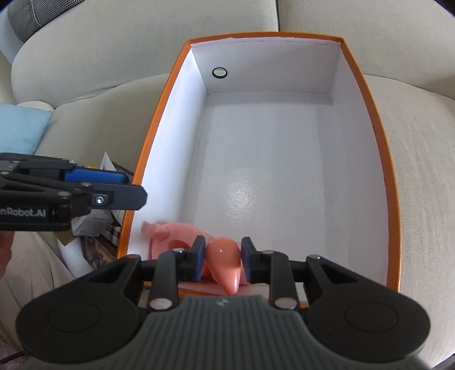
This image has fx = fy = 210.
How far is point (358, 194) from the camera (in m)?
0.187
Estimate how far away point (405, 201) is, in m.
0.214
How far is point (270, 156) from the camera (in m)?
0.264
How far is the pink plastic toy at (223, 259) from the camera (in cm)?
13.1
